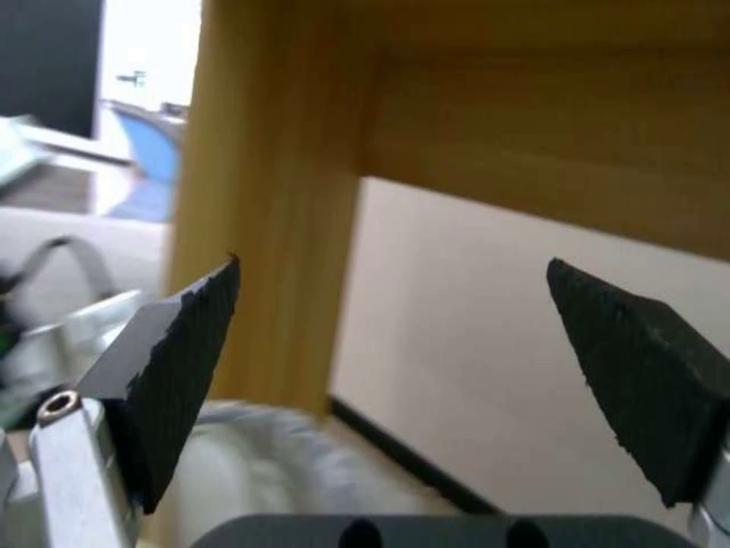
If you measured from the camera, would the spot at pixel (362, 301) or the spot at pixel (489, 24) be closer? spot at pixel (489, 24)
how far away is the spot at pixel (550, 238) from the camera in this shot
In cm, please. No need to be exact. 74
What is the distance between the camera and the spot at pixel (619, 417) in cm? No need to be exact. 9
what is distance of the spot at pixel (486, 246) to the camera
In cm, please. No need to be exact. 82
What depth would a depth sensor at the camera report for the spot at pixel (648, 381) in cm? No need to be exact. 8
